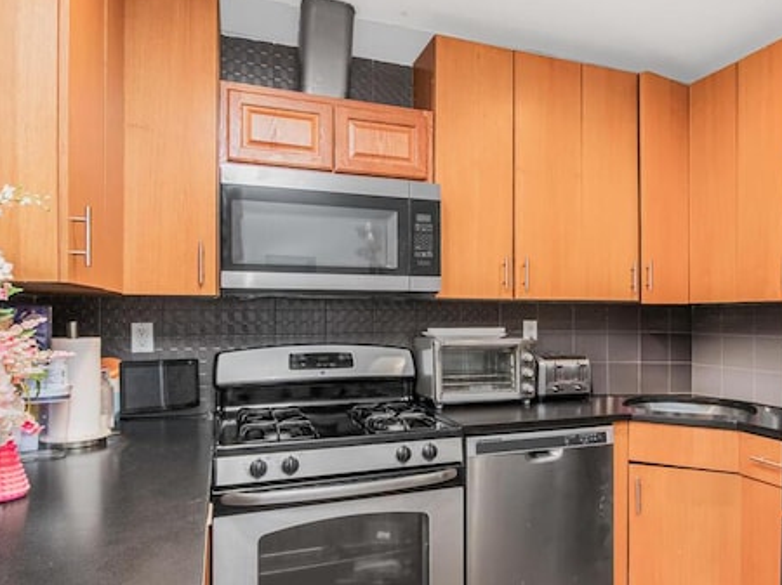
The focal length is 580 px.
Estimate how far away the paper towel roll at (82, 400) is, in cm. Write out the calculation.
Opposite edges: (75, 336), (75, 449)
Actual size ≈ 31.9 cm
Size in pixels = 449 - 336 = 113 px
Distance = focal length * actual size / size in pixels = 580 * 31.9 / 113 = 163.7 cm
